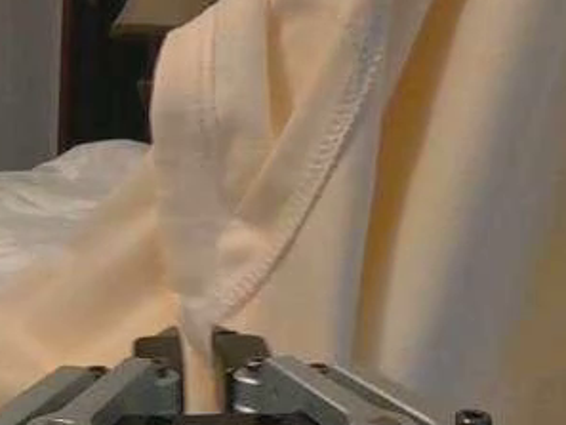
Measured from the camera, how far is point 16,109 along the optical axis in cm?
379.6

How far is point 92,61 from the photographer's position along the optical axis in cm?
380.4

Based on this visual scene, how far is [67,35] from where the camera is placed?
3857 mm

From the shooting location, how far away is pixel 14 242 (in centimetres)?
89.9

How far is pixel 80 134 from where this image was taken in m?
3.855

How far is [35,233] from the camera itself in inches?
37.70
